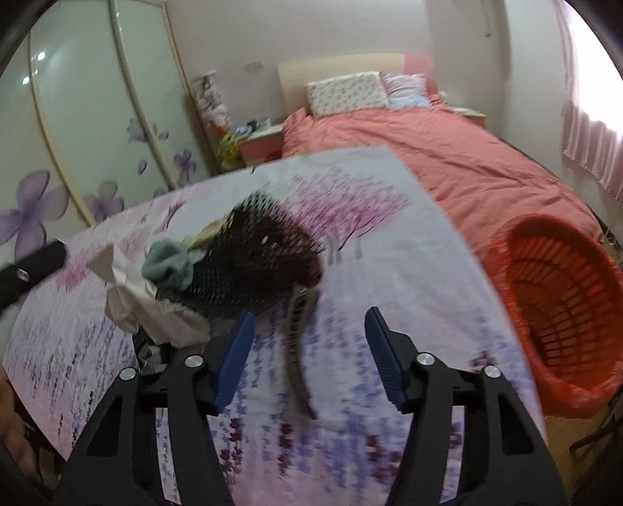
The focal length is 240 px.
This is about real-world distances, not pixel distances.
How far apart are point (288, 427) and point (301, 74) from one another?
224.4 centimetres

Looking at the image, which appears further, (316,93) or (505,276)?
(316,93)

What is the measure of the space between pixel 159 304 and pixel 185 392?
0.103 m

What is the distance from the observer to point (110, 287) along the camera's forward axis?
11.7 centimetres

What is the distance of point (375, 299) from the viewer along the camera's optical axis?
185 millimetres

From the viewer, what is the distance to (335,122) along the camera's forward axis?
60.00 inches

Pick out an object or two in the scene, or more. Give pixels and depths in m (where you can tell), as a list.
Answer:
- orange trash basket (561, 311)
- dark flat strip (294, 350): 0.160 m
- tipped black mesh basket (264, 265)

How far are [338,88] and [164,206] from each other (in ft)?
5.901

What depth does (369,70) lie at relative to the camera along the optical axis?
1.603m

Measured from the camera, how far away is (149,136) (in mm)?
1211

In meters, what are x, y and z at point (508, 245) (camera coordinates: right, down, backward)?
(0.222, -0.010, -0.202)

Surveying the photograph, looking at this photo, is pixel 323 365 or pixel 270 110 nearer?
pixel 323 365

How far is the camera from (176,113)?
4.979 feet

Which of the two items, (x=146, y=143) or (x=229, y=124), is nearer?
(x=146, y=143)

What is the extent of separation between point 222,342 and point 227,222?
123 millimetres

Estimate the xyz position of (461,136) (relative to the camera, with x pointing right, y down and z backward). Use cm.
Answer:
(88.9, -69.3, -109.4)

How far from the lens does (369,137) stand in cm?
122.3

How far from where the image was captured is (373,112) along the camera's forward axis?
1606mm
